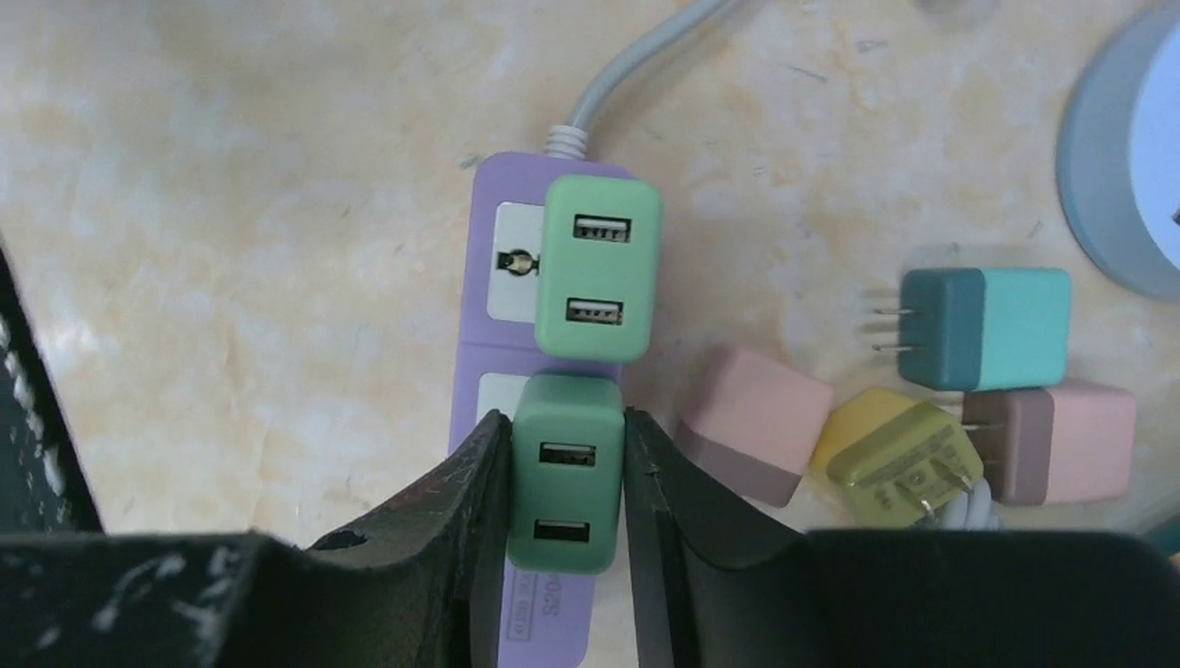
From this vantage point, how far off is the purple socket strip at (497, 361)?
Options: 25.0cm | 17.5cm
17.5cm
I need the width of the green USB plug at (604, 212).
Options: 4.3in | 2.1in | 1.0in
1.0in
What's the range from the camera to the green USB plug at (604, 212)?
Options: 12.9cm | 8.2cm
12.9cm
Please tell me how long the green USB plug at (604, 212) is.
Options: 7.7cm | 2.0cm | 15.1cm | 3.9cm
3.9cm
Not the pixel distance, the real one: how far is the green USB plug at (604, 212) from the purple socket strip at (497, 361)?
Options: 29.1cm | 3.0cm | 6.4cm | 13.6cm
6.4cm
